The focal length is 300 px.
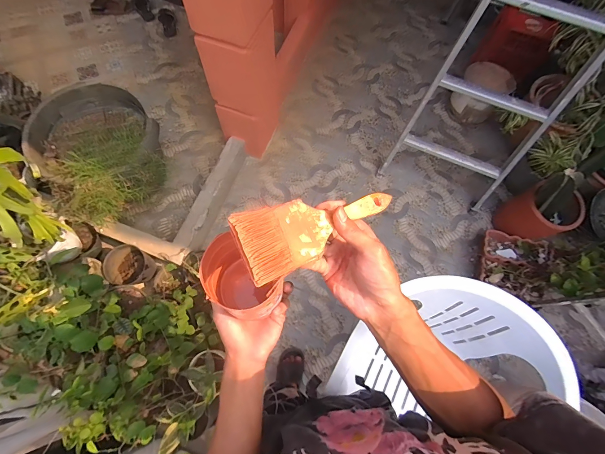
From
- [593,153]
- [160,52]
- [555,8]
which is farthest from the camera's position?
[160,52]

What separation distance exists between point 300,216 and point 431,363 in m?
0.227

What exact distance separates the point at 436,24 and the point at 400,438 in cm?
258.5

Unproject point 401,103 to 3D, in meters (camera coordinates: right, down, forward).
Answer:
(0.589, -0.730, 1.801)

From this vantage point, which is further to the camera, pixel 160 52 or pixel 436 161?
pixel 160 52

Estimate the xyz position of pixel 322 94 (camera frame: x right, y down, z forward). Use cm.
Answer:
(12.1, -78.4, 180.3)

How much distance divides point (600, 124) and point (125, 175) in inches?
76.83

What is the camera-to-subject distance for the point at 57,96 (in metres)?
1.286

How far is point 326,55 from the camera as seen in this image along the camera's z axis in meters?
1.840

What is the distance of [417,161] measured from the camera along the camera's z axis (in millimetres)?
1701

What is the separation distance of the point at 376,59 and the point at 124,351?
2.053m

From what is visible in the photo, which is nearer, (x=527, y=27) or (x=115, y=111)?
(x=115, y=111)

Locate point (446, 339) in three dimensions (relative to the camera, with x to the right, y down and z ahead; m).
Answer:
(0.487, 0.381, 1.029)

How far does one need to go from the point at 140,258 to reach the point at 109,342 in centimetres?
39.1

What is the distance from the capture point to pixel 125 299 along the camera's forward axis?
1.134m

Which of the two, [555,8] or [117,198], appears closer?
[555,8]

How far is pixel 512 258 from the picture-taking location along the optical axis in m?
1.418

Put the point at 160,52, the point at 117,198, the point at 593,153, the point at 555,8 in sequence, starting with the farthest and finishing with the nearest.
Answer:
the point at 160,52, the point at 593,153, the point at 117,198, the point at 555,8

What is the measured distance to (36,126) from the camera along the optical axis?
1236 mm

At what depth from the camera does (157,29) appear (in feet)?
6.367

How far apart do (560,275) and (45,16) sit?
3180 mm

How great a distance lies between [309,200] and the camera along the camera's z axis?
1625 mm

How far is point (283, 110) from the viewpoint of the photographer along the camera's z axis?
1.663m
